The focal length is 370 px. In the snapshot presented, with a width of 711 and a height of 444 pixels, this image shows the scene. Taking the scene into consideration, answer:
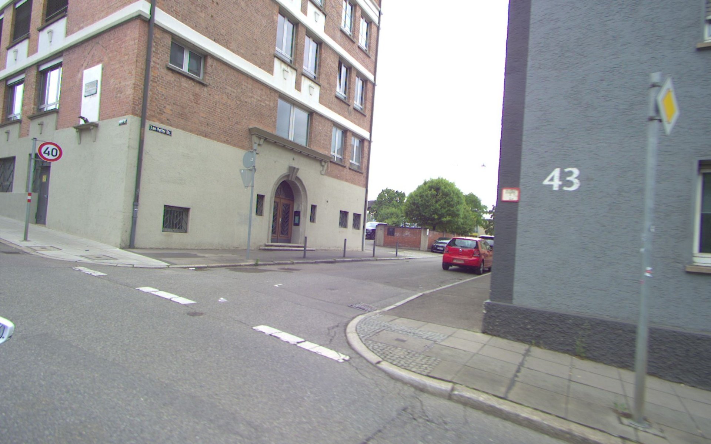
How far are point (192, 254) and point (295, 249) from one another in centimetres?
589

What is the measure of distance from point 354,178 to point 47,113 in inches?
579

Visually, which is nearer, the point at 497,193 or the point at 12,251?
the point at 497,193

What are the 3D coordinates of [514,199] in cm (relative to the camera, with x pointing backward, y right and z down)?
(-548, 236, -47)

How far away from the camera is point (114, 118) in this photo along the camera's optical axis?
11868mm

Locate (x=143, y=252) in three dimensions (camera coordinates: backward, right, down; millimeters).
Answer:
(-11205, -6546, 616)

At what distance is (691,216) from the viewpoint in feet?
14.6

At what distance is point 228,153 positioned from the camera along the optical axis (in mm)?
14492

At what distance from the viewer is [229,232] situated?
14.7 meters

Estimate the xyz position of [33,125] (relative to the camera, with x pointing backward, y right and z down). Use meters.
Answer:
(-15.39, -13.61, -4.32)

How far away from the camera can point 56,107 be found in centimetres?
1487

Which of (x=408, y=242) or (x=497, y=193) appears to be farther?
(x=408, y=242)

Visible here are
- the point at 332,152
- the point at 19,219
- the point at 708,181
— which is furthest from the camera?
the point at 332,152

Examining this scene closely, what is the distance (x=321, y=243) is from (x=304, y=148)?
5029 mm

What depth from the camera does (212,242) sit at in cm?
1408

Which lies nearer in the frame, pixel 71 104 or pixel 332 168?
pixel 71 104

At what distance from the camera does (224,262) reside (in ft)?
37.3

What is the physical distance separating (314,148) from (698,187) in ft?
53.9

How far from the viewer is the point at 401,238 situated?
31.9m

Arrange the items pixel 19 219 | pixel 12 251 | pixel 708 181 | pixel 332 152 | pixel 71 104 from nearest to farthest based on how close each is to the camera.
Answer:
pixel 708 181 → pixel 12 251 → pixel 71 104 → pixel 19 219 → pixel 332 152

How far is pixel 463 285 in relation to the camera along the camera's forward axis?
33.9 feet

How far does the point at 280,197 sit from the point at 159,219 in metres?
6.52

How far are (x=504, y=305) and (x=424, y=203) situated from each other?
31.7m
